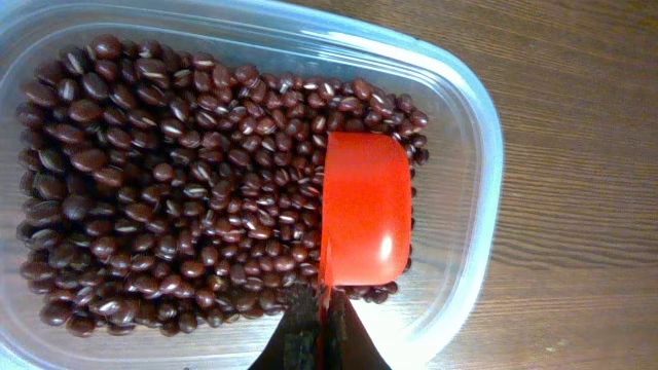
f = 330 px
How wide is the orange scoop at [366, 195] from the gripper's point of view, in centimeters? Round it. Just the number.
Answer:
3
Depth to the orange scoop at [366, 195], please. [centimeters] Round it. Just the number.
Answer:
11
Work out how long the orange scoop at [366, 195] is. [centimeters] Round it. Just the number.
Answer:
5
